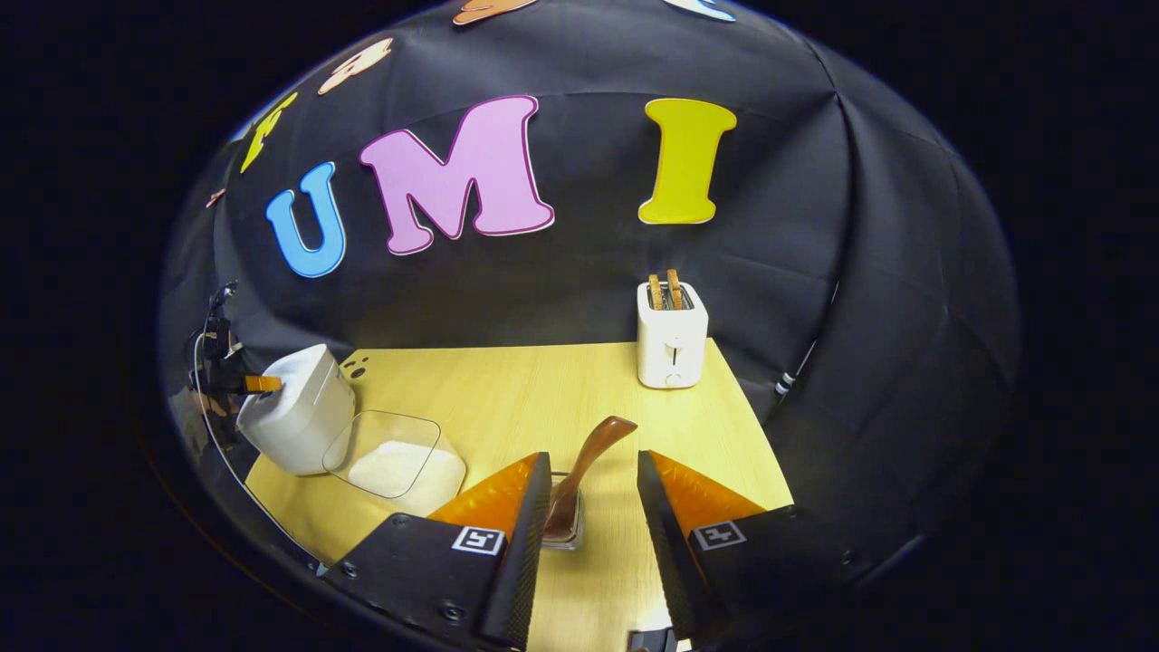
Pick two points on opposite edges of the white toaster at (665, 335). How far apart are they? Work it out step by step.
Physical size ≈ 11.8 cm
Edge pixels: (637, 335), (705, 335)
Size in pixels = 705 − 637 = 68 px
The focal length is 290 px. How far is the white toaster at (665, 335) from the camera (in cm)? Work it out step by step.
Distance = focal length × physical size / size in pixels = 290 × 11.8 / 68 = 50.3 cm
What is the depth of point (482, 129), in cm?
34.4
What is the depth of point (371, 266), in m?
0.519
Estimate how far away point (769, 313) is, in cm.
54.9
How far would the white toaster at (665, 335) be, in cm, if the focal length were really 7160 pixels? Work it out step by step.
Distance = focal length × physical size / size in pixels = 7160 × 11.8 / 68 = 1242.5 cm
